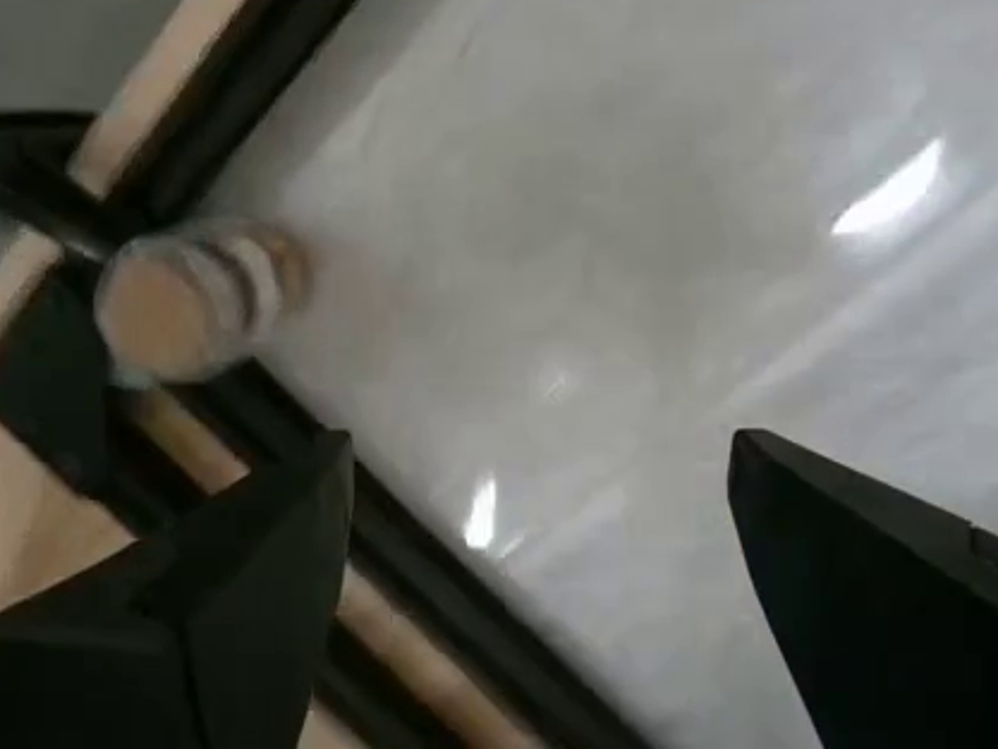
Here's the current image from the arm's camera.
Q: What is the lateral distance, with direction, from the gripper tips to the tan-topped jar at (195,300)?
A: Left: 3.3 in.
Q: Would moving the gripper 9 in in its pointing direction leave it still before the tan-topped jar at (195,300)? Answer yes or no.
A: No.
